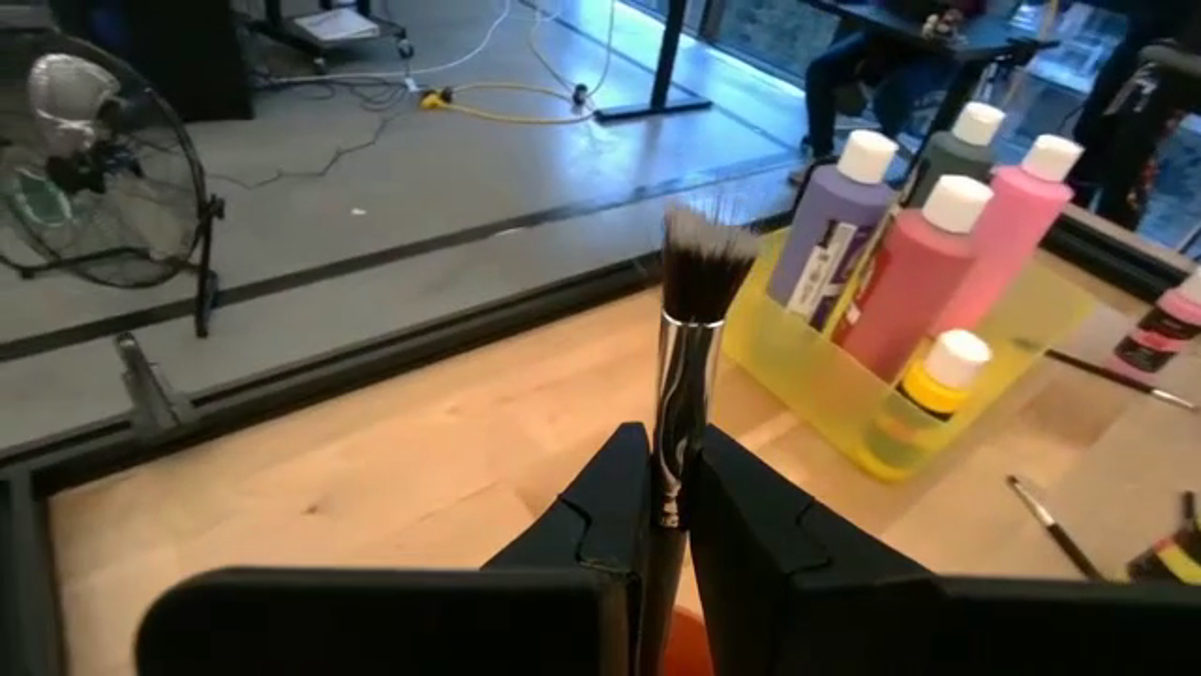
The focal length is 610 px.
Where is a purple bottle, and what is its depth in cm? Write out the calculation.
Pixel: (849, 196)
Edge pixels: (799, 205), (867, 242)
Size in pixels = √((867 - 799)² + (242 - 205)²) = 77 px
True size ≈ 4.6 cm
Depth = focal length · true size / size in pixels = 610 · 4.6 / 77 = 36.4 cm
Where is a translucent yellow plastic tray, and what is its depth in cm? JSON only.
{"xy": [890, 438], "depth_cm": 35.2}
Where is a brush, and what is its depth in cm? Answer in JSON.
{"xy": [710, 250], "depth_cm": 7.5}
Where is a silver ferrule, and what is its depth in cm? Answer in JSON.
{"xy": [689, 340], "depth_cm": 8.1}
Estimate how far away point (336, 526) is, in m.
0.30
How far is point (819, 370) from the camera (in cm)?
37.2
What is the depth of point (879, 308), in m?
0.36
